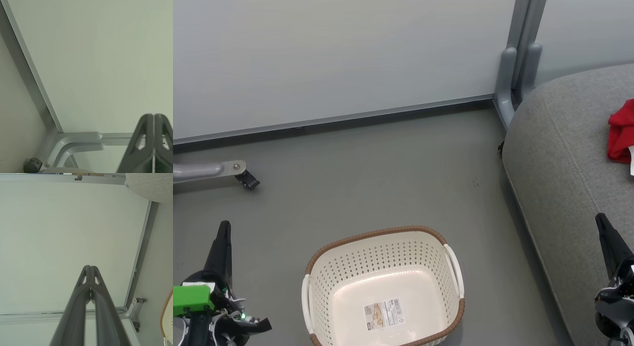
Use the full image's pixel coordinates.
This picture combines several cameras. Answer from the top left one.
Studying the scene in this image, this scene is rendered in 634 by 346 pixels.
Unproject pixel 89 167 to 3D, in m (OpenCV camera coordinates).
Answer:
(0.013, 0.388, 1.076)

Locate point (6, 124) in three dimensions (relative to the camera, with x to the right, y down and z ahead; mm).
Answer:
(-248, 121, 784)

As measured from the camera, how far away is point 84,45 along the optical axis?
731 millimetres

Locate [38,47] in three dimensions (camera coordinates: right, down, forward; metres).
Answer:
(-0.142, -0.120, 0.776)

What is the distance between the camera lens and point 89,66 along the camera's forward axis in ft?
2.512

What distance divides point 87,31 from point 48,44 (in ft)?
0.435

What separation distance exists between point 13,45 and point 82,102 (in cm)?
29.6

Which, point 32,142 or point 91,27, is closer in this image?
point 91,27

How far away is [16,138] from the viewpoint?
0.821m

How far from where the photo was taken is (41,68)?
0.821m

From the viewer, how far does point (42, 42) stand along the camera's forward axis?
2.498ft

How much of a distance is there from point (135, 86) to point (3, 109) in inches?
16.78

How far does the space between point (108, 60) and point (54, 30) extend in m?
0.178

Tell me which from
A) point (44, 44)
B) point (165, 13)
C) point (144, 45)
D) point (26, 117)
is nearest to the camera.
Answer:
point (165, 13)

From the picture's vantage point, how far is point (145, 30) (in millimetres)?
649

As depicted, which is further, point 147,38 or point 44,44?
point 44,44

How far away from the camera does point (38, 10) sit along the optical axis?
2.321 ft

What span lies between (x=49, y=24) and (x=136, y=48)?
26.5 cm

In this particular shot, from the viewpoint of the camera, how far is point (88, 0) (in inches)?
25.63

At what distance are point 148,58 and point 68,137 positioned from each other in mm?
485

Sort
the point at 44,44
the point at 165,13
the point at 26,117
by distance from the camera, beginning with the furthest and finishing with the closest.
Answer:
the point at 26,117, the point at 44,44, the point at 165,13

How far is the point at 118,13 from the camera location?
0.646m

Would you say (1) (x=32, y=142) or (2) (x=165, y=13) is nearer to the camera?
(2) (x=165, y=13)
